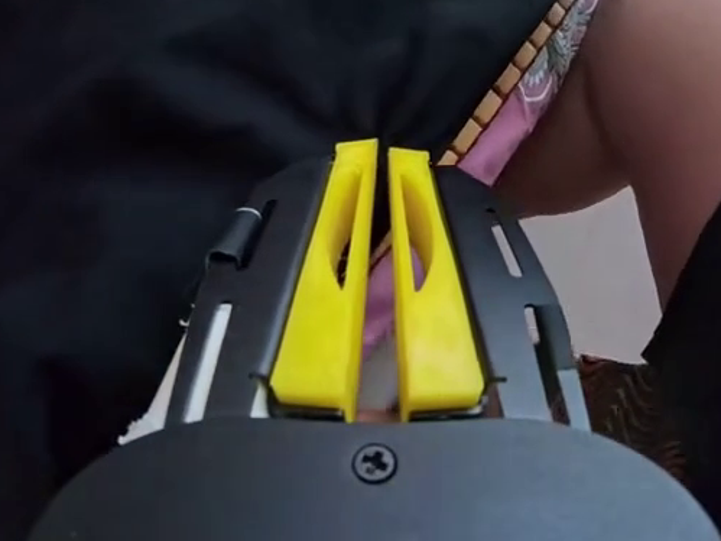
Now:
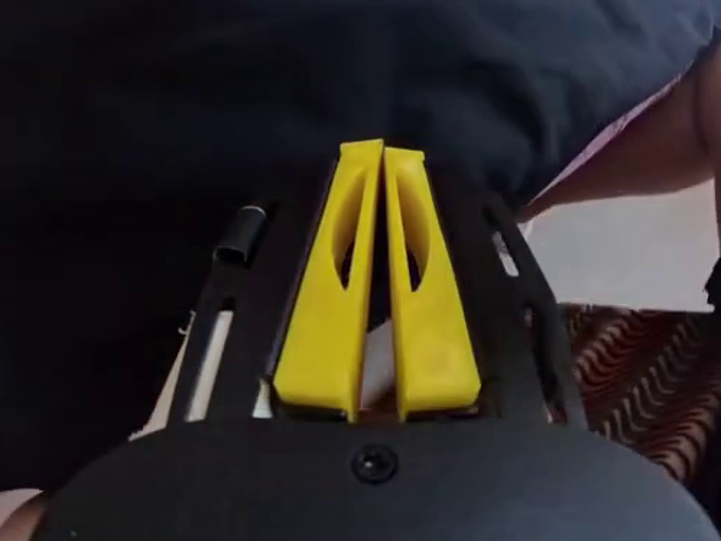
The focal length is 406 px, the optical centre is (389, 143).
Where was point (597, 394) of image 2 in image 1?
hidden
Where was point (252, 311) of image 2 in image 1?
on the gripper
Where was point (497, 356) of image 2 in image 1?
on the gripper
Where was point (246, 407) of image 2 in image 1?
on the gripper
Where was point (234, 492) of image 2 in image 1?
on the gripper
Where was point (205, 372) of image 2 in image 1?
on the gripper
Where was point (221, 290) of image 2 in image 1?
on the gripper
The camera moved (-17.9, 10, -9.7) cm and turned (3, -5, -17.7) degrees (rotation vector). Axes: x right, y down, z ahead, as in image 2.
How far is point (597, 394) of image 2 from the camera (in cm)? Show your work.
Match in image 1: hidden, so can't triangulate
Depth ≈ 35.9 cm
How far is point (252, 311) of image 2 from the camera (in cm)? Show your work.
Match in image 1: it moves with the camera, so can't triangulate
Depth ≈ 7.1 cm
